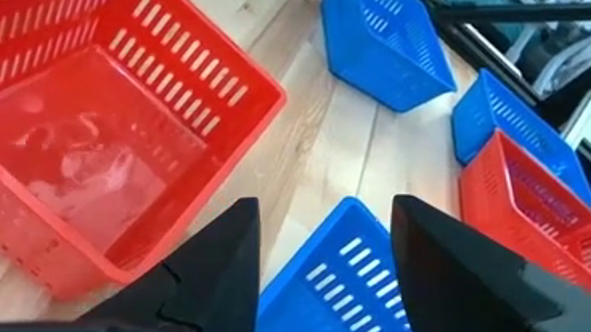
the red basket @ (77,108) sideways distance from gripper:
Left: 113 millimeters
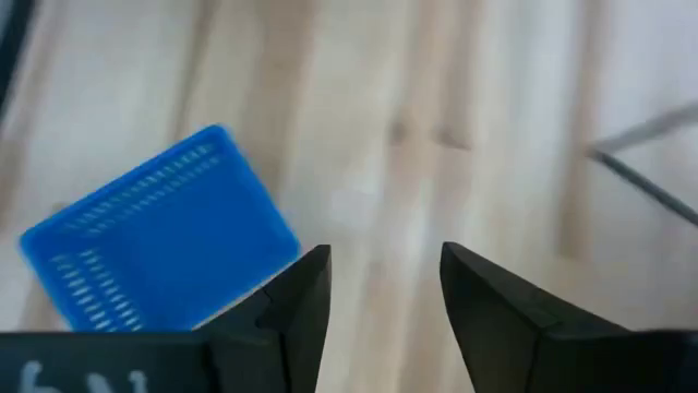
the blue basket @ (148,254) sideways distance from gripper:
Left: 179 millimeters
